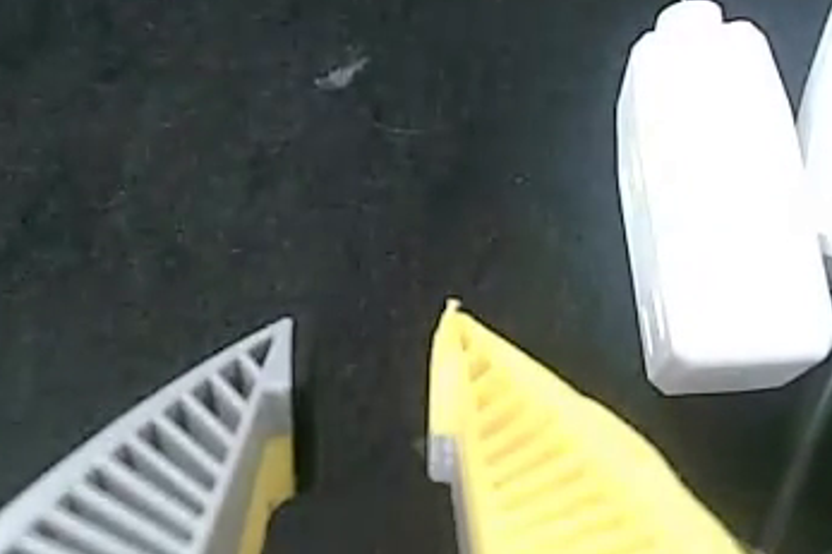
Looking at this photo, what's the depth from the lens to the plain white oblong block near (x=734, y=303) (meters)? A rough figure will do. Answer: 0.14 m
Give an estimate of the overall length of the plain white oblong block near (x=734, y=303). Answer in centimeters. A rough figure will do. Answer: 5 cm
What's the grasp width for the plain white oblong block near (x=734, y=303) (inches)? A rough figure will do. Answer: 1 in
